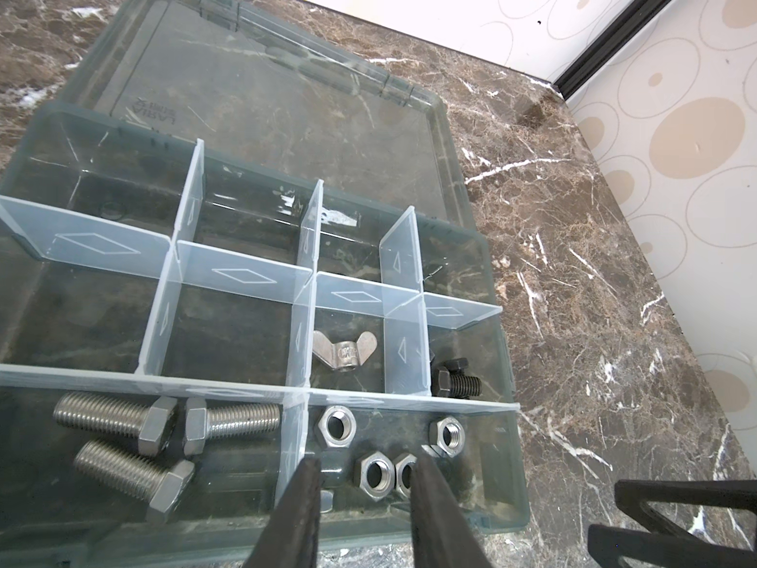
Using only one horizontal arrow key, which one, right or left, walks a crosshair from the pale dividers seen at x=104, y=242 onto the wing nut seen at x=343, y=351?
right

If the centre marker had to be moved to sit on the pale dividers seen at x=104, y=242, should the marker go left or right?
left

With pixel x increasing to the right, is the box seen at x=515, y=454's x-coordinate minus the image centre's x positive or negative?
positive

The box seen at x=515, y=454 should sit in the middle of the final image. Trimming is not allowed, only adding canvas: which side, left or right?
right

